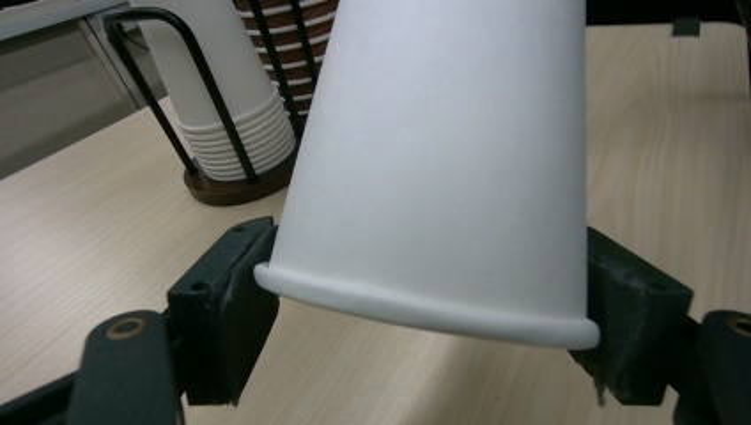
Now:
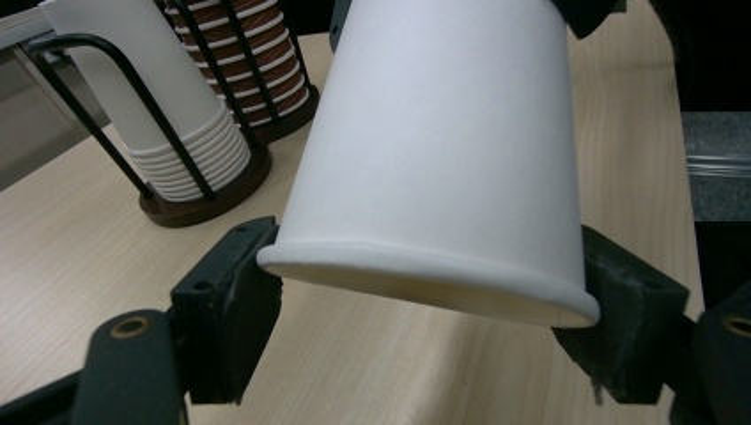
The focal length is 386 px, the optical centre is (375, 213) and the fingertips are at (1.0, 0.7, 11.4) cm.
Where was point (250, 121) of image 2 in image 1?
[299, 109]
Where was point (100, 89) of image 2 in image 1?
[163, 62]
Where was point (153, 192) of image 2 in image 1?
[198, 168]
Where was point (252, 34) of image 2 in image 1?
[311, 24]
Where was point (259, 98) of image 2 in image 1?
[310, 88]
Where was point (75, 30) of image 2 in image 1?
[149, 5]
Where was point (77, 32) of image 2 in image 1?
[151, 6]
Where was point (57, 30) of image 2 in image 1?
[132, 4]
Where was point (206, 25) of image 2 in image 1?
[269, 11]
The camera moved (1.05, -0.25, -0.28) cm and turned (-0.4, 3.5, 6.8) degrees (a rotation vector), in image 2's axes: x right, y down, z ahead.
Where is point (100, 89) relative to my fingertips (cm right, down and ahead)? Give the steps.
Match in image 1: (163, 62)
Lens distortion: small, but there's too little parallax to triangulate reliably
Depth ≈ 23.0 cm
Right of the camera ≈ -16.6 cm
Down from the camera ≈ -7.5 cm
Offset = (right, down, depth) - fingertips = (-16.6, -7.5, 23.0) - (1.0, 0.7, 11.4) = (-17.6, -8.2, 11.6) cm
Would the fingertips close on that exact spot? no
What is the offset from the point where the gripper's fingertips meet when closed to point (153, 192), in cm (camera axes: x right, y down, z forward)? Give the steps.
Match in image 1: (198, 168)
Lens distortion: small, but there's too little parallax to triangulate reliably
Depth ≈ 29.8 cm
Right of the camera ≈ -17.3 cm
Down from the camera ≈ -1.6 cm
Offset = (right, down, depth) - fingertips = (-17.3, -1.6, 29.8) - (1.0, 0.7, 11.4) = (-18.3, -2.3, 18.4) cm
Would the fingertips close on that exact spot? no
